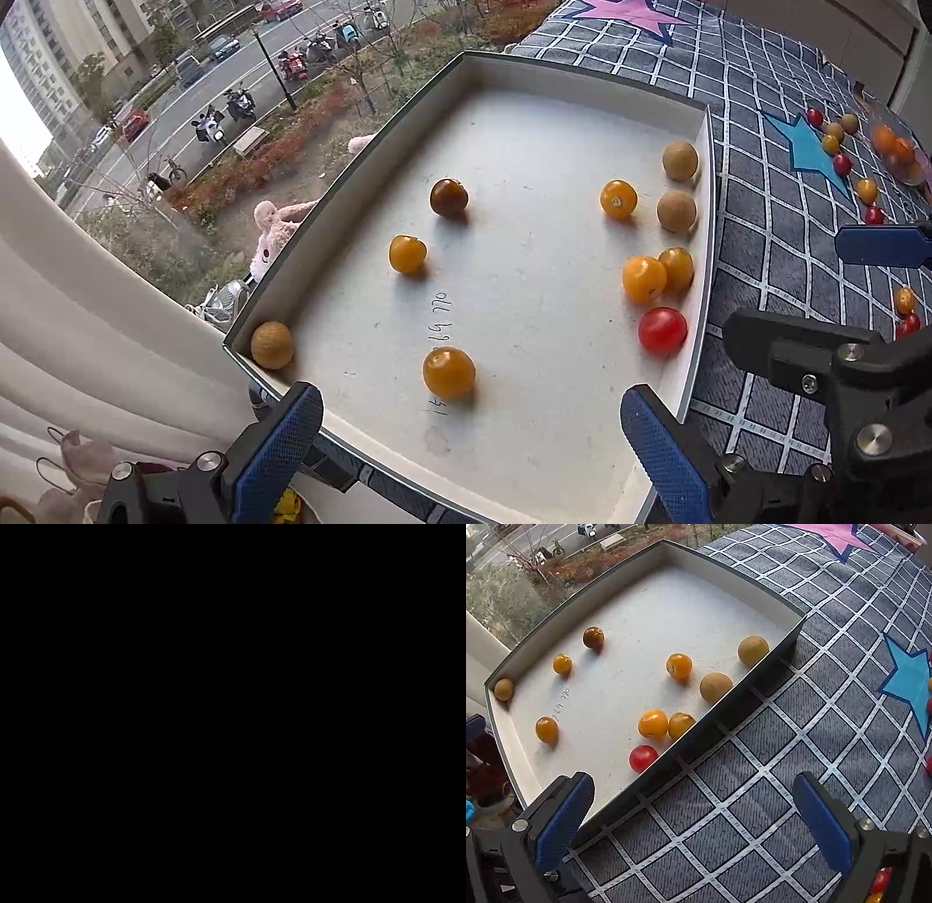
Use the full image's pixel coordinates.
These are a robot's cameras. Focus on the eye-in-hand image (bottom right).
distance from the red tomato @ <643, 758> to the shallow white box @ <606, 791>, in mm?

About 48mm.

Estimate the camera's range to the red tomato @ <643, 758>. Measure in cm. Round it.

About 16cm.

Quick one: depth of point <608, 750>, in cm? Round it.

About 19cm.

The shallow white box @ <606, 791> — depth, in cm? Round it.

About 17cm.

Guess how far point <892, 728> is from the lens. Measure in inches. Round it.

About 7in.

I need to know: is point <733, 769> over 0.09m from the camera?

Yes.

